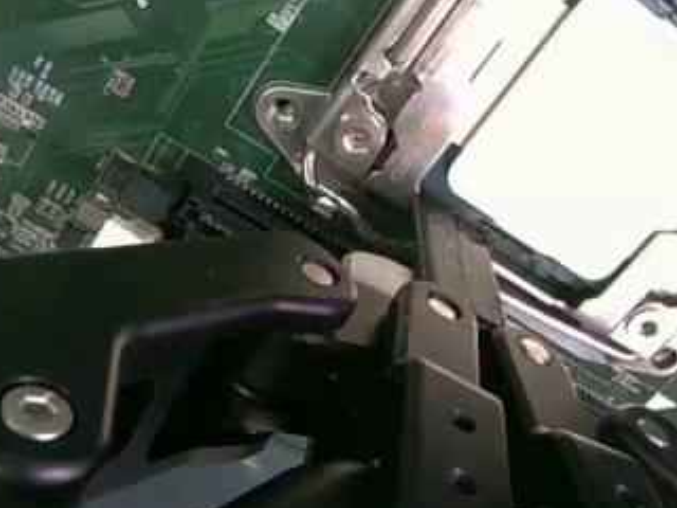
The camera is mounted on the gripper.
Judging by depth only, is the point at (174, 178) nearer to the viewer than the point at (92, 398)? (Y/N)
N
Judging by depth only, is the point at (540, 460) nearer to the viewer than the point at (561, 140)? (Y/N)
Y
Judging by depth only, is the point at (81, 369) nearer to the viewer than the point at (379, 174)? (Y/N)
Y
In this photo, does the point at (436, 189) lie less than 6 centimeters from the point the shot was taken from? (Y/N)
N
